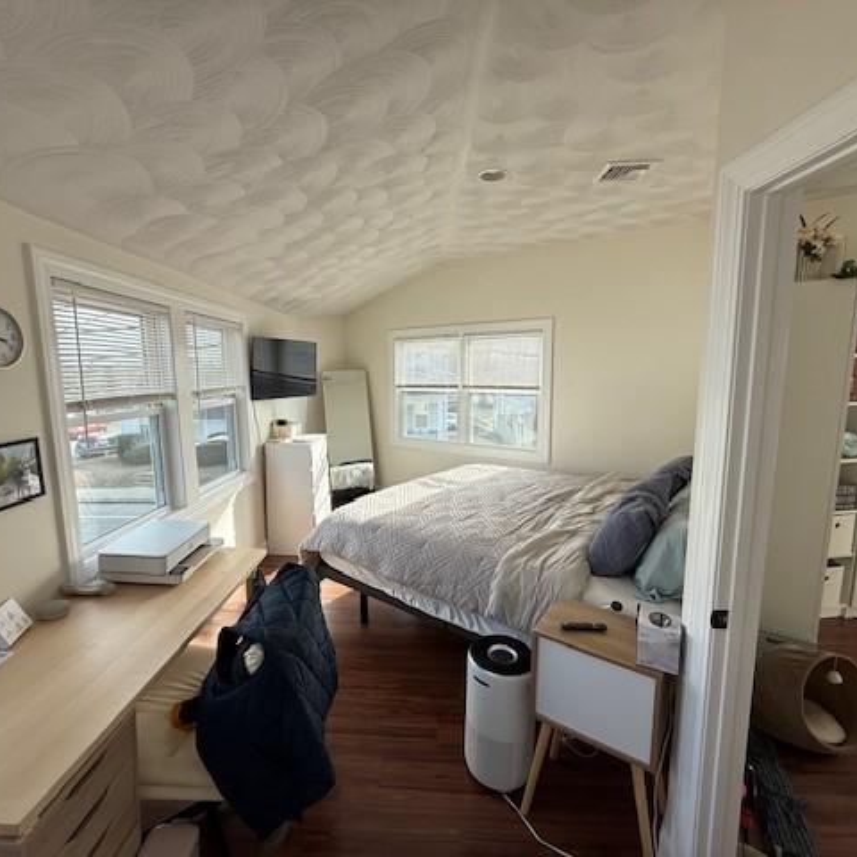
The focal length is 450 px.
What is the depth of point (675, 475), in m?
2.515
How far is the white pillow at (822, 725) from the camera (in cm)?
186.2
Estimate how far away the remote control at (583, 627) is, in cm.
151.8
